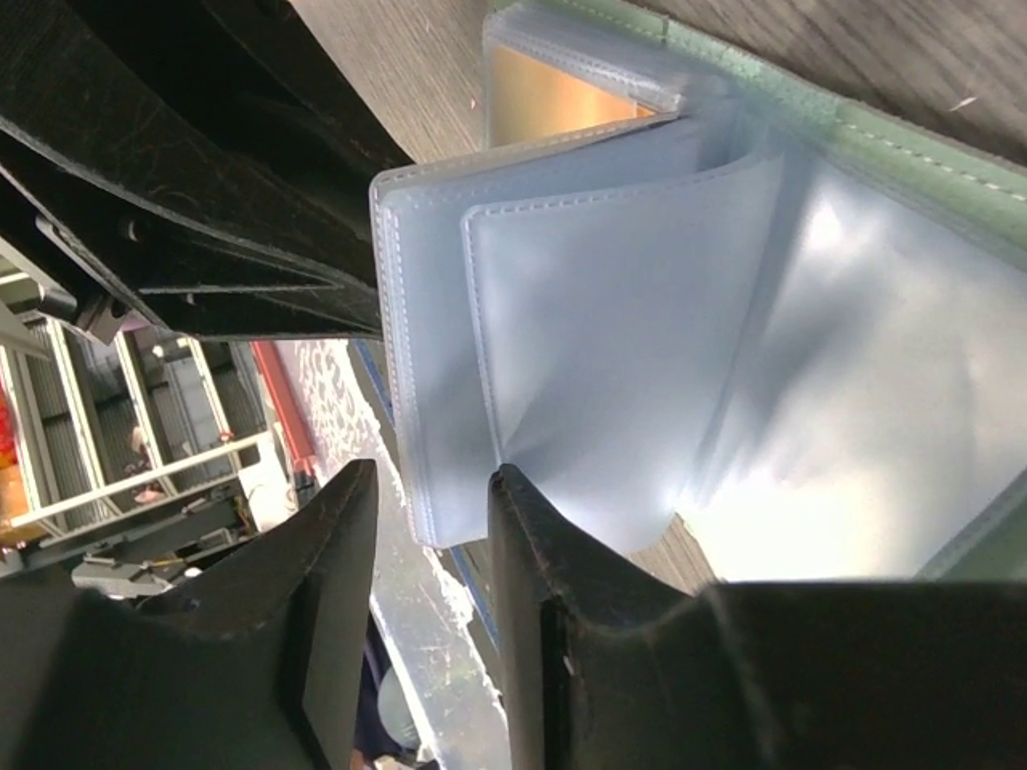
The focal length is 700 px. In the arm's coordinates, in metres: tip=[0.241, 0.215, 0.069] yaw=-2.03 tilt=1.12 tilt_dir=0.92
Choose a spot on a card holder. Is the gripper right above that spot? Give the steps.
Card holder: pixel (669, 148)
Going straight down, the gripper lands at: (633, 403)
Error right in the image ≈ 0.011 m
Error up in the image ≈ 0.069 m
Image right, in the arm's axes = (cos(yaw), sin(yaw)) = (cos(-2.03), sin(-2.03)) = (-0.443, -0.896)
Image up, in the arm's axes = (-sin(yaw), cos(yaw)) = (0.896, -0.443)
Move = error right × image right + error up × image up = 0.011 × (-0.443, -0.896) + 0.069 × (0.896, -0.443) = (0.057, -0.040) m
New position = tip + move = (0.241, 0.215) + (0.057, -0.040) = (0.298, 0.175) m
Length of the move = √(0.057² + (-0.040)²) = 0.070 m
Lined up (within 0.02 m)? 0.070 ≥ 0.02, so no
